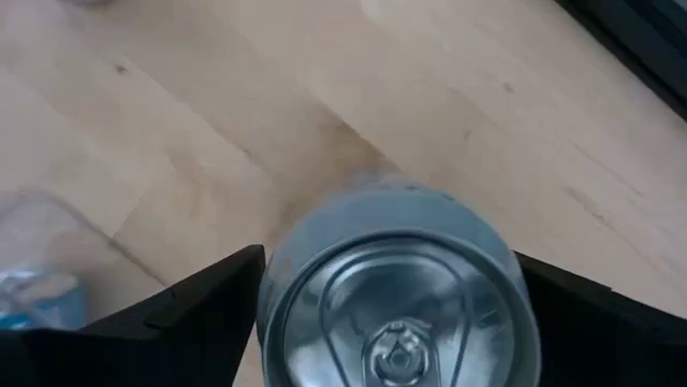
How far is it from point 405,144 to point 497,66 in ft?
0.20

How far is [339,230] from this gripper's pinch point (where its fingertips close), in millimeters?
38

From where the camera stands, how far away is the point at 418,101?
0.582 ft

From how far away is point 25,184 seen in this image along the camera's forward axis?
0.19 meters

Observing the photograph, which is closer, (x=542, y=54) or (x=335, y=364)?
(x=335, y=364)

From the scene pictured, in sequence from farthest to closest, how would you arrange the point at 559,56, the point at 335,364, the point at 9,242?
the point at 9,242 > the point at 559,56 > the point at 335,364

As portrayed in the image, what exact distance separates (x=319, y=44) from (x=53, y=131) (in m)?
0.15

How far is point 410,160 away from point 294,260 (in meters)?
0.12

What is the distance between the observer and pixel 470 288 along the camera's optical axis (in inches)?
2.92

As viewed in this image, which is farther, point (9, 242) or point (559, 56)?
point (9, 242)

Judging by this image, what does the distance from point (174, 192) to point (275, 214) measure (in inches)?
2.21

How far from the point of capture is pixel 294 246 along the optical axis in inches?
3.17

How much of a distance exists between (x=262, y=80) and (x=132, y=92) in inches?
2.74

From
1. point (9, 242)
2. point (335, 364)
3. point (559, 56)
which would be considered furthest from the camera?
point (9, 242)

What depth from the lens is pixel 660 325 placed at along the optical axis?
0.201 feet

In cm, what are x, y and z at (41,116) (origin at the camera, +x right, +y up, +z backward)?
(-16.4, 4.2, -18.5)

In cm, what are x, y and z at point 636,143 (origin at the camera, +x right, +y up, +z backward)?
(14.8, 2.6, -17.7)

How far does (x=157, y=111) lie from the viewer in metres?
0.18

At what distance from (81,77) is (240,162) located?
0.10m

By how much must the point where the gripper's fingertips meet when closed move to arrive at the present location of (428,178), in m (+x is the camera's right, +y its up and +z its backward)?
(0.032, 0.027, -0.073)

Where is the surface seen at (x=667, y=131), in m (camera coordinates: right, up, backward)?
(0.163, 0.032, -0.176)

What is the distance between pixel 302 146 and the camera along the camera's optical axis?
0.18 metres

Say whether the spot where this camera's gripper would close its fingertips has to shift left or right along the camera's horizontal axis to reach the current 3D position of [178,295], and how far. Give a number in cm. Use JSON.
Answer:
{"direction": "left", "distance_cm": 4.4}

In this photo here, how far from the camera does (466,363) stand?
2.93 inches

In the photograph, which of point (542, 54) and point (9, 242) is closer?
point (542, 54)

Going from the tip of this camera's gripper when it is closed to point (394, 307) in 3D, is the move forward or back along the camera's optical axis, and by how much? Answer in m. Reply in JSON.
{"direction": "back", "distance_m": 0.036}

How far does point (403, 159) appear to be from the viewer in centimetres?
18.2
